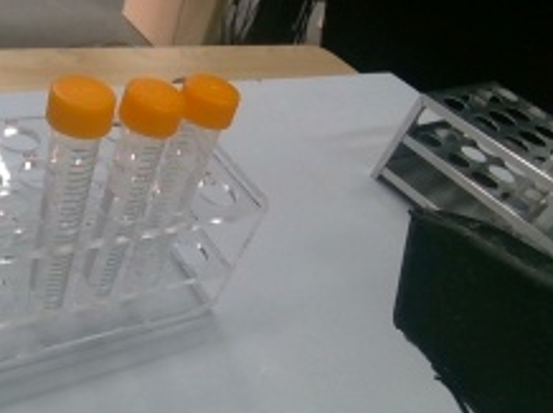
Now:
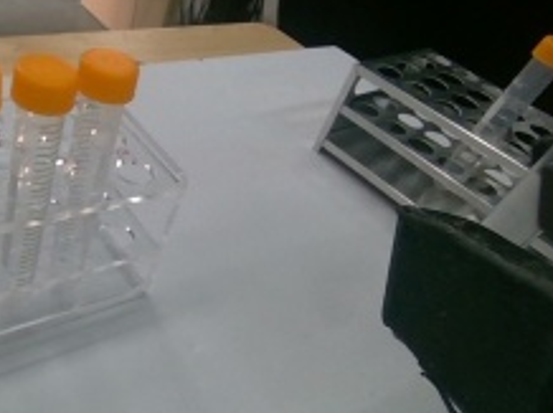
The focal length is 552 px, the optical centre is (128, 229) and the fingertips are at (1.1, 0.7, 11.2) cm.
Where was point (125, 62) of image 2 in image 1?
[227, 89]
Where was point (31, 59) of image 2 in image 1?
[141, 83]
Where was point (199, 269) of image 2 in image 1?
[262, 291]
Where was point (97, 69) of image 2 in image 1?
[201, 96]
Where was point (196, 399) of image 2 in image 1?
out of view
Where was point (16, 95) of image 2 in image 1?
[124, 116]
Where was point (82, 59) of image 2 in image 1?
[187, 85]
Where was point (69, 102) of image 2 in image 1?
[174, 126]
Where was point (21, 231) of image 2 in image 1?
[108, 246]
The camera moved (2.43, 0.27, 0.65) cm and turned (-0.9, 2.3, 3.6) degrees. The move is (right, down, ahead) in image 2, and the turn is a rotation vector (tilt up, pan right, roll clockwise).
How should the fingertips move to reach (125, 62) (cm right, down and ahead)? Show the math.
Match in image 1: (227, 89)
Lens distortion: small
With the camera's turn undone = (227, 89) rotated by (0.9, -2.3, -3.6) degrees = (195, 75)
Shift in x = 195 − 125 = 70 px
Pixels from centre = 195 − 128 = 67 px
Depth = (focal length × move right − pixels from centre × move ahead) ÷ shift = (552 × 2.43 − 67 × 0.65) ÷ 70 = (1341.36 − 43.55) ÷ 70 = 1297.81 ÷ 70 = 18.5 cm
Right of the camera = (x − centre x) × depth ÷ focal length = (125 − 128) × 18.5 ÷ 552 = -0.1 cm
Down from the camera = (y − centre y) × depth ÷ focal length = (62 − 229) × 18.5 ÷ 552 = -5.6 cm
Offset = (right, down, depth) − fingertips = (-0.1, -5.6, 18.5) − (1.1, 0.7, 11.2) = (-1.2, -6.3, 7.3) cm
Between the fingers? no
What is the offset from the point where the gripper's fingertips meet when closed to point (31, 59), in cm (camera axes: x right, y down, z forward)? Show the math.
Match in image 1: (141, 83)
Lens distortion: small
With the camera's turn undone = (141, 83) rotated by (0.9, -2.3, -3.6) degrees = (109, 74)
Shift in x = 109 − 31 = 78 px
Pixels from centre = 109 − 128 = -19 px
Depth = (focal length × move right − pixels from centre × move ahead) ÷ shift = (552 × 2.43 − (-19) × 0.65) ÷ 78 = (1341.36 − (-12.35)) ÷ 78 = 1353.71 ÷ 78 = 17.4 cm
Right of the camera = (x − centre x) × depth ÷ focal length = (31 − 128) × 17.4 ÷ 552 = -3.1 cm
Down from the camera = (y − centre y) × depth ÷ focal length = (59 − 229) × 17.4 ÷ 552 = -5.4 cm
Offset = (right, down, depth) − fingertips = (-3.1, -5.4, 17.4) − (1.1, 0.7, 11.2) = (-4.2, -6.1, 6.2) cm
Between the fingers? no
